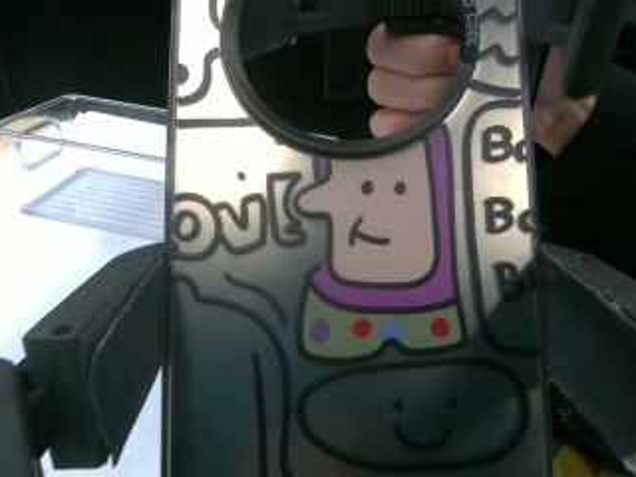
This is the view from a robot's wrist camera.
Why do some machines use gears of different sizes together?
Pairing different gear sizes lets a machine trade speed for turning force, or the other way around.
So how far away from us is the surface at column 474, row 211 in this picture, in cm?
Roughly 8.1 centimetres from the viewpoint.
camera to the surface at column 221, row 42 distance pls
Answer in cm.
8.4 centimetres from the camera.
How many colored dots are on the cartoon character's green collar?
There are four colored dots on the collar.
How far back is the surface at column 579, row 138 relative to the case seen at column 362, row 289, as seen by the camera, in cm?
That's about 16.7 centimetres.
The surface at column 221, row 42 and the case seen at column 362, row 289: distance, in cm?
It's about 5.5 centimetres.
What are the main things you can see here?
A shiny cartoon-decorated case, dark gripper jaws, a clear tray and a hand
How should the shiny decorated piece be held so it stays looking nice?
Grip it gently by its side edges so the glossy printed face doesn't get scratched or smudged.
